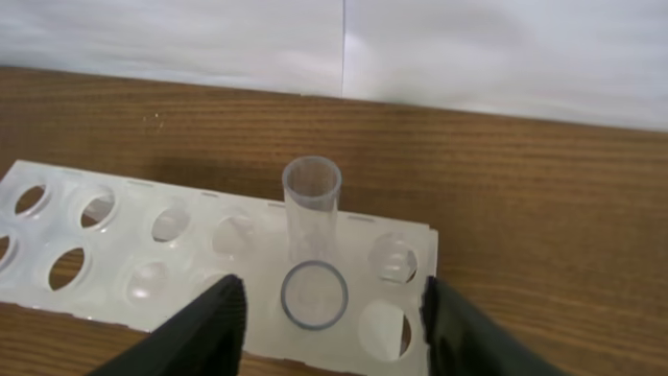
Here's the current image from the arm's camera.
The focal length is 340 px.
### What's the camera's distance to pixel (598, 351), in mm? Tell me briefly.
Pixel (598, 351) lies at roughly 195 mm from the camera.

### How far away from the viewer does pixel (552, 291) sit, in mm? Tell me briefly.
Measured from the camera, pixel (552, 291) is 210 mm away.

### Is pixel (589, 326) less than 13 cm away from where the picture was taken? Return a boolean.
False

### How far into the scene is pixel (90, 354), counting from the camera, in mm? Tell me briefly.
Pixel (90, 354) lies at roughly 199 mm from the camera.

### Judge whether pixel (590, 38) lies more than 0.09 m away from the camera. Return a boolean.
True

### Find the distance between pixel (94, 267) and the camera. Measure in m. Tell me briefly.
Measured from the camera, pixel (94, 267) is 0.13 m away.

